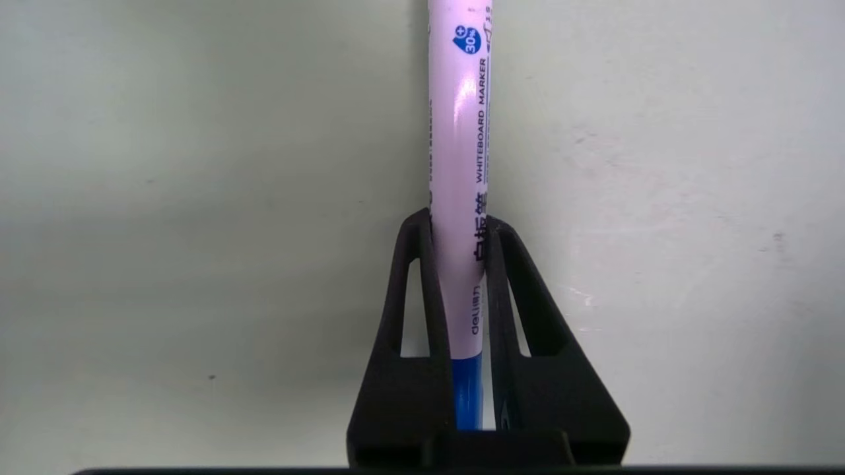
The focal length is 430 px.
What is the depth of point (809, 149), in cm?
12.3
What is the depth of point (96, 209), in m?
0.128
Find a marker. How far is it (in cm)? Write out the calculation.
Location: (457, 132)
Endpoints: (430, 215), (486, 215)
Apparent span = 486 − 430 = 56 px
Physical span ≈ 1.5 cm
Distance = focal length × physical span ÷ apparent span = 430 × 1.5 ÷ 56 = 11.5 cm
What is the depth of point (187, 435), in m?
0.142
